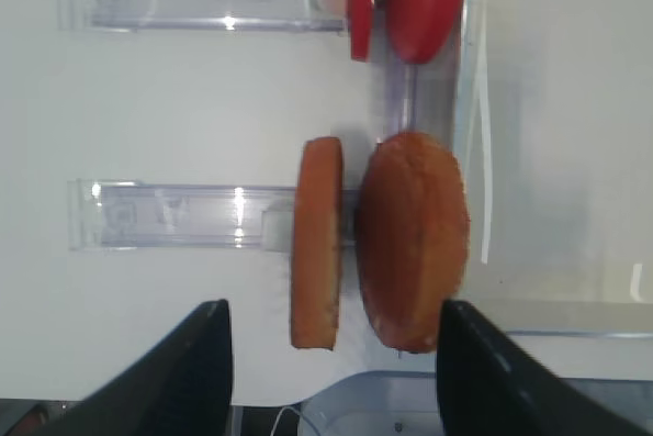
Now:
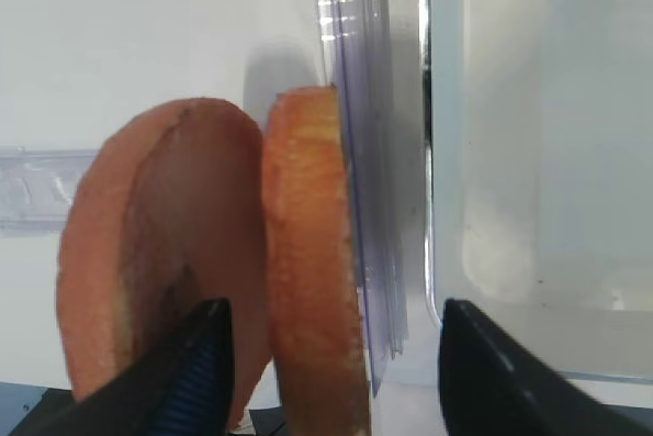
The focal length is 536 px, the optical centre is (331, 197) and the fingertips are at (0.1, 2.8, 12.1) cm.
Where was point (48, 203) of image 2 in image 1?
[149, 224]
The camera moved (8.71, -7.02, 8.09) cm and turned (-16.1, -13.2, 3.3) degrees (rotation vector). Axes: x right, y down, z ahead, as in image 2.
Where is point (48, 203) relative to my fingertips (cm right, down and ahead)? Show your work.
In image 1: (149, 224)
Lens distortion: small
With the camera's turn undone = (149, 224) rotated by (16.1, 13.2, -3.3) degrees = (274, 80)
Disparity in x = 274 − 48 = 226 px
Pixels from centre = 274 − 331 = -57 px
Depth = (focal length × move right − pixels from centre × move ahead) / disparity = (536 × 8.71 − (-57) × 8.09) / 226 = (4668.56 − (-461.13)) / 226 = 5129.69 / 226 = 22.7 cm
Right of the camera ≈ -11.8 cm
Down from the camera ≈ 0.3 cm
From the fingertips = (right, down, depth) − fingertips = (-11.8, 0.3, 22.7) − (0.1, 2.8, 12.1) = (-11.9, -2.5, 10.6) cm
Between the fingers? no
